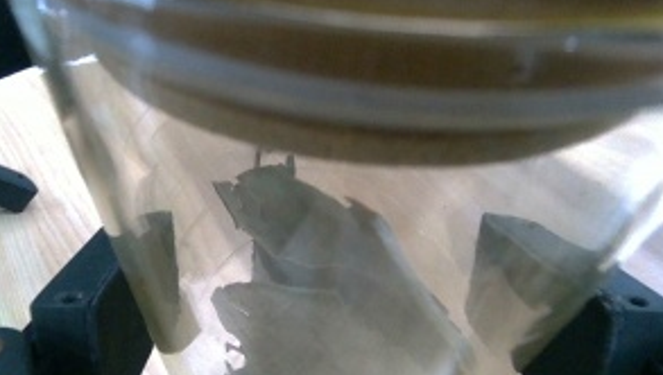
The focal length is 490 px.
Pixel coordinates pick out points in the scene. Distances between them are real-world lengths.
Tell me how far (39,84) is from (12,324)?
20.0 cm

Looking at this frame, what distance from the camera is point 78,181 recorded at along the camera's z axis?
28.5 cm

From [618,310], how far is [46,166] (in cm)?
31.0

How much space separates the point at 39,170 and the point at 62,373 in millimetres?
267

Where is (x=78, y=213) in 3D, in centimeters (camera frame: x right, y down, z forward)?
(-14.6, 1.5, 26.9)

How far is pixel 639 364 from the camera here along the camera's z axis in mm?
77

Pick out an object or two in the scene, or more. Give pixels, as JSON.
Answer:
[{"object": "jar", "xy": [311, 317]}]

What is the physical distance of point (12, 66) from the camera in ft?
3.328

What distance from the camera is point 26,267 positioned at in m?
0.243

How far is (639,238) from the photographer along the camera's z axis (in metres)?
0.294

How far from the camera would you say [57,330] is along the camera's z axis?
2.57 inches

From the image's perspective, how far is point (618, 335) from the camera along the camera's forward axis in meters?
0.075

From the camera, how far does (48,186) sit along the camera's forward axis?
28.1 centimetres

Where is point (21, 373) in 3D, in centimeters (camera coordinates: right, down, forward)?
(-3.9, 2.3, 5.6)
